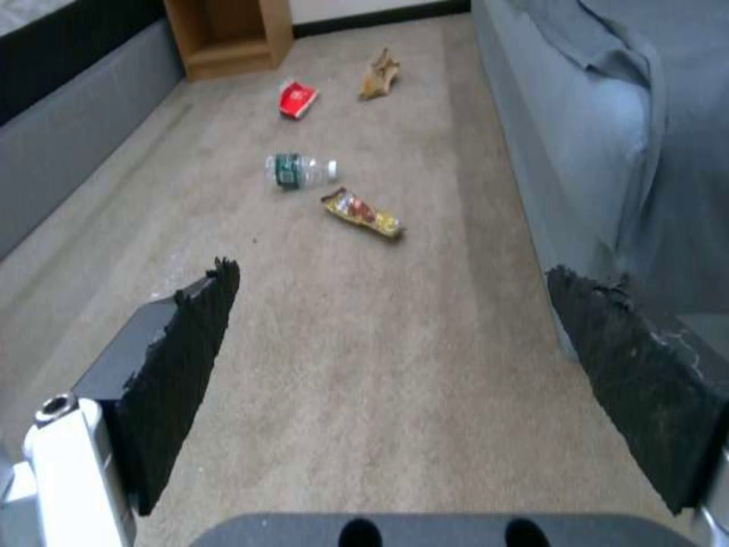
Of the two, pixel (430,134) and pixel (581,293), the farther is pixel (430,134).
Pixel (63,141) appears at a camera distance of 1.049m.
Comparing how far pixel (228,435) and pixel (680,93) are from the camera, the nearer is pixel (680,93).
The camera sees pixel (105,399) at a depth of 0.063m.
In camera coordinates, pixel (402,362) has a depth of 0.564m.
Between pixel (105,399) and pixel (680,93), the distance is 0.404m.
